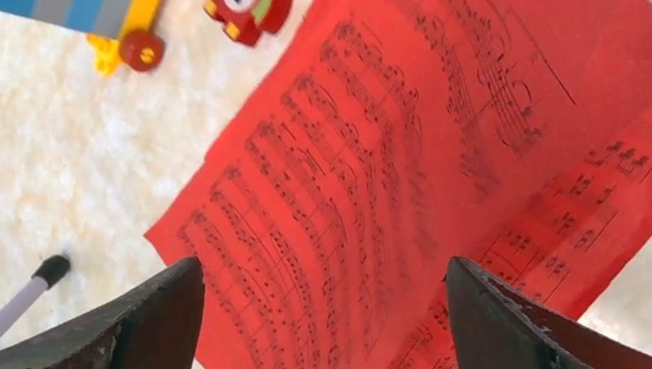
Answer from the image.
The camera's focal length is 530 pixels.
Measured from the camera, the closer of the spot at (620, 36) and the pages at (406, 142) is the spot at (620, 36).
Comparing the spot at (219, 0) with the spot at (69, 264), the object at greater depth is the spot at (69, 264).
From the lens, the spot at (520, 160) is about nine inches away.
From where the picture was taken, the spot at (625, 229) is about eight inches away.
Comparing how far the spot at (177, 121) and the spot at (568, 288) are from the camera, the nearer is the spot at (568, 288).
